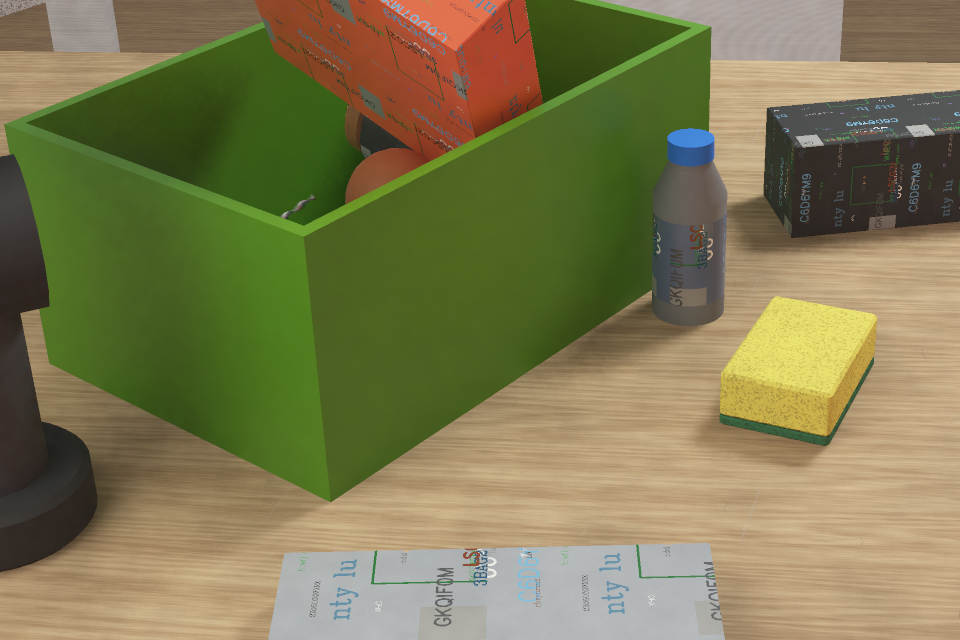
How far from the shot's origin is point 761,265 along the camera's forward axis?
1.23 meters

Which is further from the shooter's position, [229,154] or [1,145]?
[1,145]

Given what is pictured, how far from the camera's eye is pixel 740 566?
3.078 feet

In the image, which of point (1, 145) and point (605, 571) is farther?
point (1, 145)

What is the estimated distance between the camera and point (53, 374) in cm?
114.4

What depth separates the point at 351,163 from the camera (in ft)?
4.31

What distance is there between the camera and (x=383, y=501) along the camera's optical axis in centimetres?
100.4

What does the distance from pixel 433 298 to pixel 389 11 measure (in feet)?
0.55

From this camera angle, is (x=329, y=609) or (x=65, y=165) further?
(x=65, y=165)

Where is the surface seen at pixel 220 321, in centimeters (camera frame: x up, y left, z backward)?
(-0.1, 14.8, -100.5)

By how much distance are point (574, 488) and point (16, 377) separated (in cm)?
31.6

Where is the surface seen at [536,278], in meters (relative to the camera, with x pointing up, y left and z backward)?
(0.026, -0.035, -1.098)

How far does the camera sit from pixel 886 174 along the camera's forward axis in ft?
4.11

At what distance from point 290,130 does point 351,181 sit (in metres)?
0.15

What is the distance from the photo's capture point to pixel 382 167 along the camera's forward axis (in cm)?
110.3

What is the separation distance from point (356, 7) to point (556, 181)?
166 millimetres

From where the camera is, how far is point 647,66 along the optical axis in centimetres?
112.4
